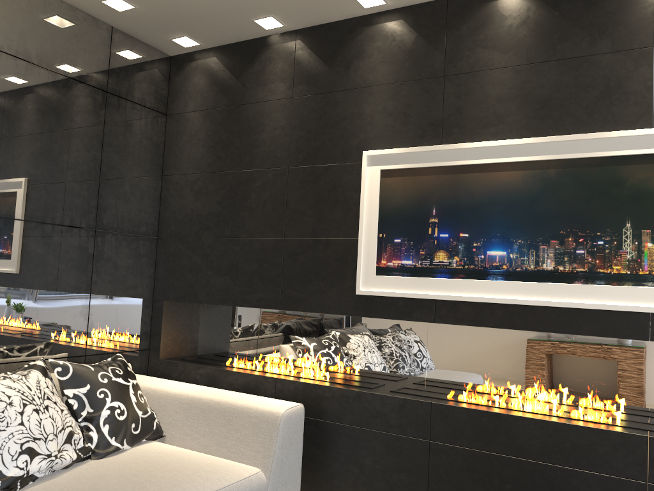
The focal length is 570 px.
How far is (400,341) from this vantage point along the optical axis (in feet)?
11.2

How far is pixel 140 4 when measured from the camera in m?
3.32

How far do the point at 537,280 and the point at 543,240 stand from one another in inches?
7.7

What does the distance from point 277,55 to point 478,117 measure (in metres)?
1.40

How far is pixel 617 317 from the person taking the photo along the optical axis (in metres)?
2.51

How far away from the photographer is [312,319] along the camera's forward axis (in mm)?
3721

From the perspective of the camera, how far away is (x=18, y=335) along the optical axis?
3104 millimetres

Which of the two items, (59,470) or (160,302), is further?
(160,302)

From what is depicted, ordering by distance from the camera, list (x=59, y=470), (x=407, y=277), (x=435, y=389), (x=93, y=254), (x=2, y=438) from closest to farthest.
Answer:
(x=2, y=438) → (x=59, y=470) → (x=407, y=277) → (x=435, y=389) → (x=93, y=254)

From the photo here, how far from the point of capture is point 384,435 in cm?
301

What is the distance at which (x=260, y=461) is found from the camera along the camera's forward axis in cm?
284

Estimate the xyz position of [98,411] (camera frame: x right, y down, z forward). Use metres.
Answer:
(-1.12, 0.81, 2.76)

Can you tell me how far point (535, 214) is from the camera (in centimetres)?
271

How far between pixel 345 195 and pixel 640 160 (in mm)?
1488

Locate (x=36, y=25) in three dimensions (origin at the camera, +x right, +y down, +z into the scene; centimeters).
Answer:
(-163, -123, 318)

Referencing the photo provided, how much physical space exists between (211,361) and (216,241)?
33.3 inches

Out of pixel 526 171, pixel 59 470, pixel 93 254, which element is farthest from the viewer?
pixel 93 254

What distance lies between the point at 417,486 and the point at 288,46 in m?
2.65

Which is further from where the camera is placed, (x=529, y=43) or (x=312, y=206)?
(x=312, y=206)

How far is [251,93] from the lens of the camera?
12.0ft

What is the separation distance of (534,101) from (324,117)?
1.20 meters

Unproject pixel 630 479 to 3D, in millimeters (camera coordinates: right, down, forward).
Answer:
(1303, 1006, 2435)

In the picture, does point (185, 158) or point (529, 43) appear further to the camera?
point (185, 158)
